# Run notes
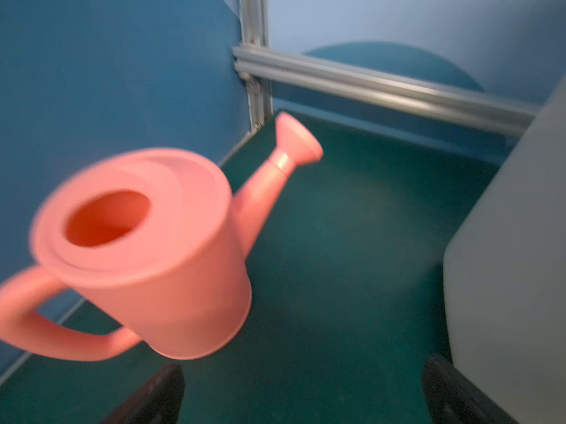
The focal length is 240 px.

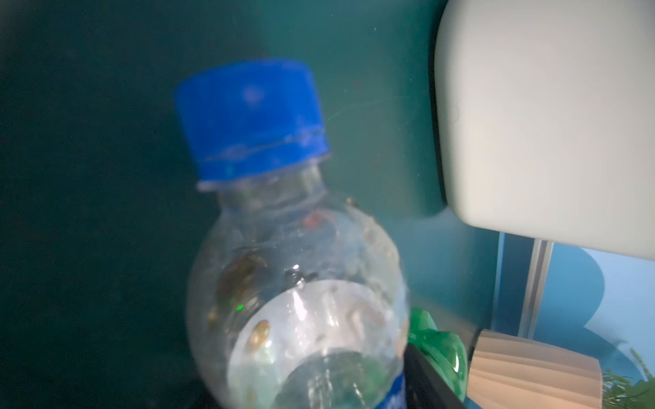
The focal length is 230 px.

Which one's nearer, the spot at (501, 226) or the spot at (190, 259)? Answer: spot at (190, 259)
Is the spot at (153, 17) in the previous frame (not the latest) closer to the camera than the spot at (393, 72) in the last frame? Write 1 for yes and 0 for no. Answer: 0
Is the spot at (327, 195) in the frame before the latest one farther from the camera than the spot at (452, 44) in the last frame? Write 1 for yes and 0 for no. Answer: 1
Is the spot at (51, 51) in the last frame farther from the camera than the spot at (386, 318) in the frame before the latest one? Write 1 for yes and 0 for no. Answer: 0
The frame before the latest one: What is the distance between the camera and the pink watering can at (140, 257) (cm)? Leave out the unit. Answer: 11.1
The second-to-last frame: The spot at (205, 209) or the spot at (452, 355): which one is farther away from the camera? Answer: spot at (452, 355)
